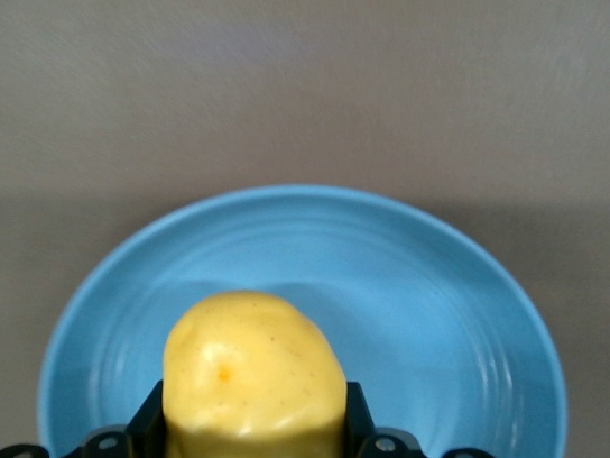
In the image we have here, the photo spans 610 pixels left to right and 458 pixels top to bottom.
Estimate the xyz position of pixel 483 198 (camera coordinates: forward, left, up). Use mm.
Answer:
(164, -67, 11)

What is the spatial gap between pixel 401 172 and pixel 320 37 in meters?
0.056

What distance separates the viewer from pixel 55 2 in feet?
0.493

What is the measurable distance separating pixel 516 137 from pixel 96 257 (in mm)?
166

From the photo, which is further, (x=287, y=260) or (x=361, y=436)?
(x=287, y=260)

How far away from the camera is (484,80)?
6.13 inches

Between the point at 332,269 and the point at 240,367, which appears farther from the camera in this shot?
the point at 332,269

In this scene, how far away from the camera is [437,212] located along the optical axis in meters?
0.165

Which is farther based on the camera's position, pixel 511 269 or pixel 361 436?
pixel 511 269

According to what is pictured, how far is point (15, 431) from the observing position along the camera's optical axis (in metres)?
0.187

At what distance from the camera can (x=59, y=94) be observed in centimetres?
15.7

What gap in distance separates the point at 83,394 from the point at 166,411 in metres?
0.060

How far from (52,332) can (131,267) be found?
0.186 ft

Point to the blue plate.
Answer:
(433, 311)

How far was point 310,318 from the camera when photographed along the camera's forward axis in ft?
0.548

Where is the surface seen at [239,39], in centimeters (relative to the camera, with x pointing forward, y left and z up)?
(15.3, 2.3, 6.6)

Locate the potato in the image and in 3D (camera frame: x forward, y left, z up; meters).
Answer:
(248, 378), at (0.135, 0.018, -0.048)

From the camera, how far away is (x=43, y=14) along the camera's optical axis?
0.151 meters

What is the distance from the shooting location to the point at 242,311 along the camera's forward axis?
0.147 metres
